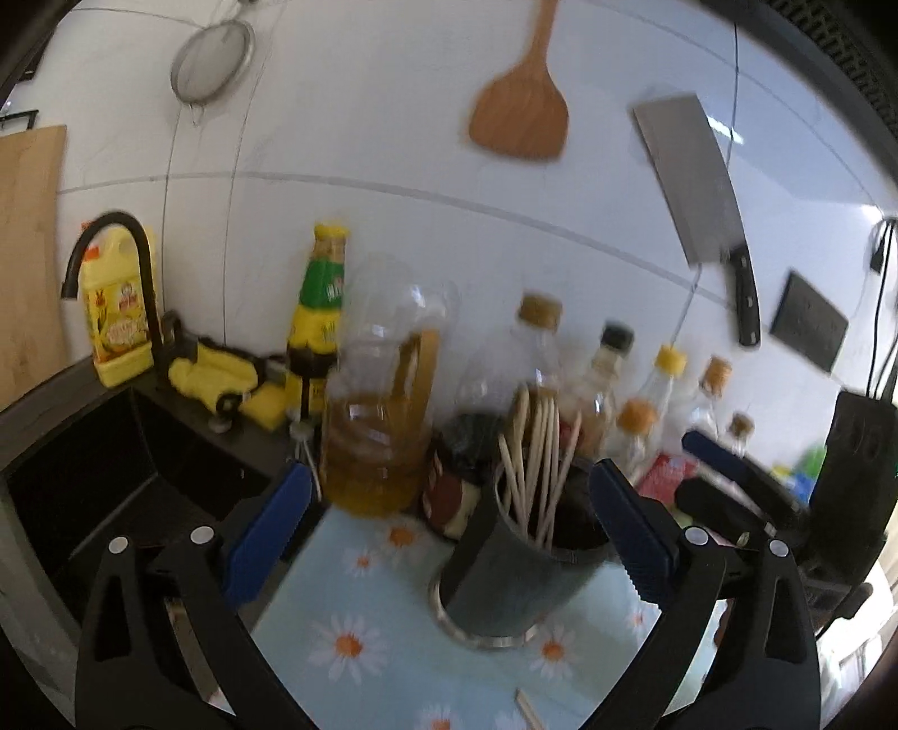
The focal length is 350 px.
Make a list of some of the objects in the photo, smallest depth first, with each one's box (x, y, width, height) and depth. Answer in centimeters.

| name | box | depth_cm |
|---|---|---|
| dark gray cylindrical container | [429, 482, 182, 166] | 19.6 |
| wooden chopstick | [525, 400, 22, 116] | 24.5 |
| metal cleaver | [633, 94, 128, 254] | 24.6 |
| wooden chopstick | [535, 413, 47, 133] | 24.6 |
| wooden spatula | [469, 0, 100, 160] | 26.9 |
| glass bottle | [601, 398, 56, 86] | 27.4 |
| glass bottle | [636, 344, 52, 77] | 28.5 |
| glass bottle | [558, 323, 76, 137] | 31.6 |
| yellow green sauce bottle | [286, 223, 62, 196] | 34.9 |

